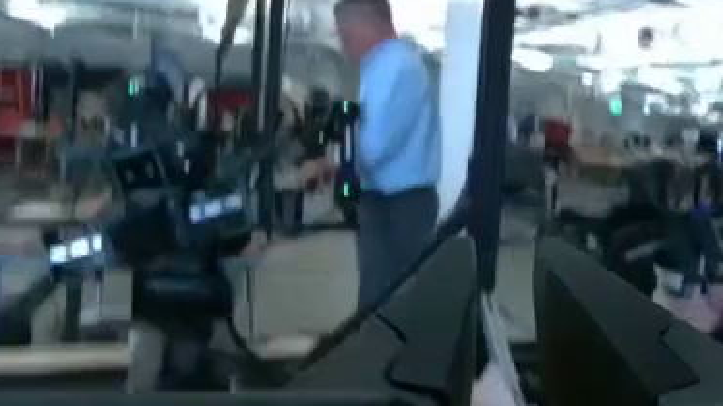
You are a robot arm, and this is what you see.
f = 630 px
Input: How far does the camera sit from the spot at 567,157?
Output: 4.02 meters
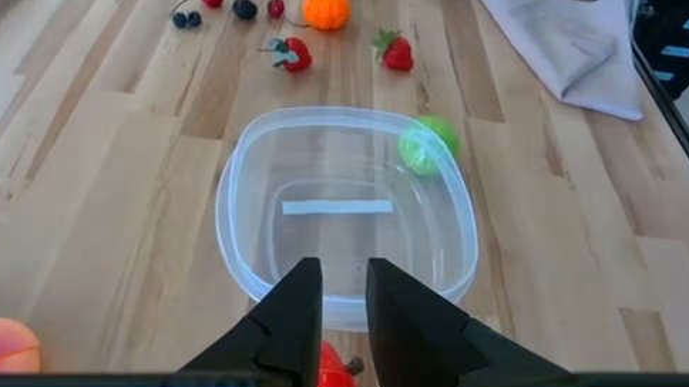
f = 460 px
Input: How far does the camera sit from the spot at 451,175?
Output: 0.37 meters
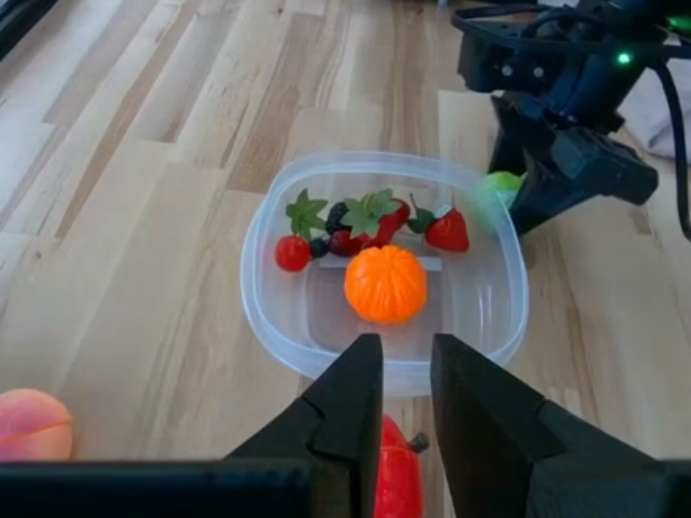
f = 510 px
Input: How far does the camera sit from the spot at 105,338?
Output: 0.32 meters
